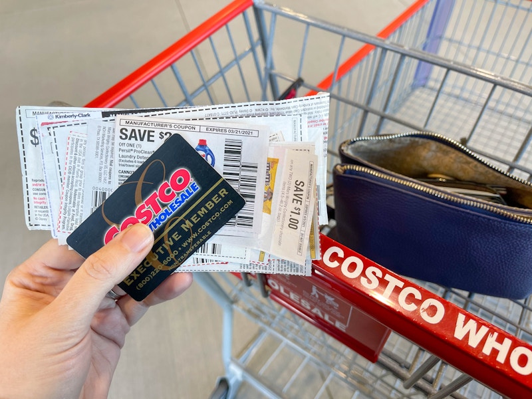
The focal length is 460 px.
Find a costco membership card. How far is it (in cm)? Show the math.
Position in the image: (163, 210)
Edge pixels: (85, 257), (215, 171)
Apparent size = sqrt((215 - 85)^2 + (257 - 171)^2) = 156 px
True size: about 9.0 cm
Depth = focal length * true size / apparent size = 460 * 9.0 / 156 = 26.5 cm
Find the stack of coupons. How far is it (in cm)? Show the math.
Position in the image: (163, 186)
Edge pixels: (22, 165), (322, 191)
Apparent size = sqrt((322 - 22)^2 + (191 - 165)^2) = 301 px
True size: about 17.6 cm
Depth = focal length * true size / apparent size = 460 * 17.6 / 301 = 26.9 cm
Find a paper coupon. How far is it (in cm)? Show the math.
Position in the image: (217, 150)
Edge pixels: (116, 124), (263, 179)
Apparent size = sqrt((263 - 116)^2 + (179 - 124)^2) = 157 px
True size: about 9.1 cm
Depth = focal length * true size / apparent size = 460 * 9.1 / 157 = 26.7 cm
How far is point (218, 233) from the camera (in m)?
0.274
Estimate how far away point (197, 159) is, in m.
0.264
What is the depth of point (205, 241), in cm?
27.1
